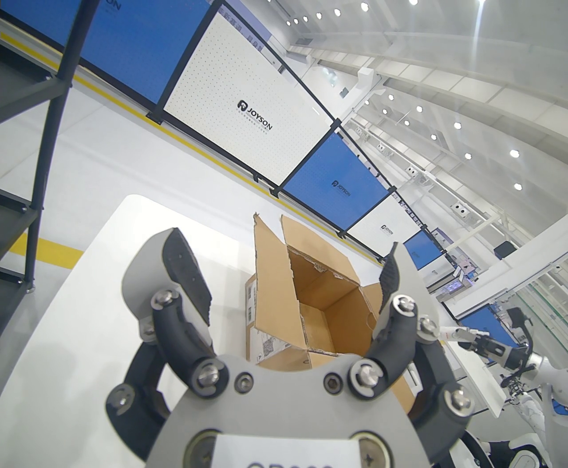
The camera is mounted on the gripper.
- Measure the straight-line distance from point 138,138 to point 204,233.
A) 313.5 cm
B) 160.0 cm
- B
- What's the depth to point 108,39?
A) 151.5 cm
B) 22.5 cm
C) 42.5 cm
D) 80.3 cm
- A
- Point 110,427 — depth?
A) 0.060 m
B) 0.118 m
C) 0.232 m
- C
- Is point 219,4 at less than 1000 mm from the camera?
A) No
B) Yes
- A
